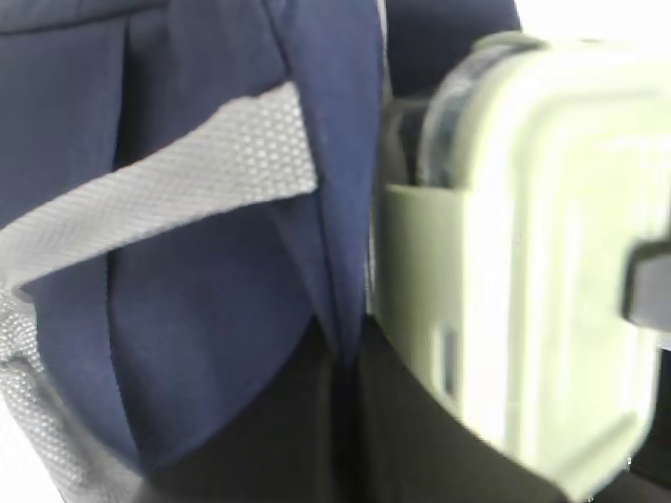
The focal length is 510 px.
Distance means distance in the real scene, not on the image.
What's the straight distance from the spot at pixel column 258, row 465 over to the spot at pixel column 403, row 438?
20mm.
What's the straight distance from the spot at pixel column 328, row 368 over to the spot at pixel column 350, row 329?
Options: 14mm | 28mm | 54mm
14mm
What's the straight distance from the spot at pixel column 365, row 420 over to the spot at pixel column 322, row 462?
18mm.
